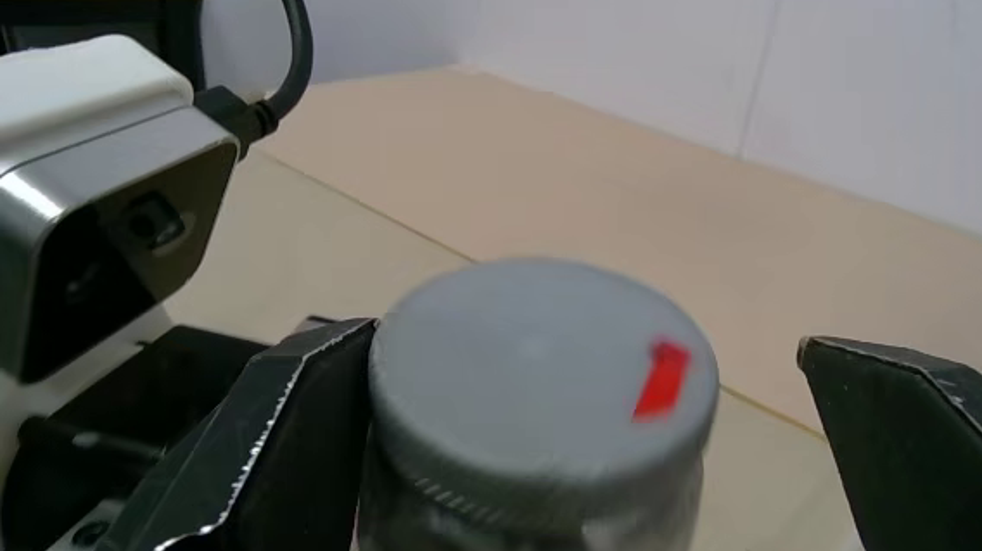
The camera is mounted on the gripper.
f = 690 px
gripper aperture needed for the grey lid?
roughly 0.043m
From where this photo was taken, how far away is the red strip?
roughly 0.085m
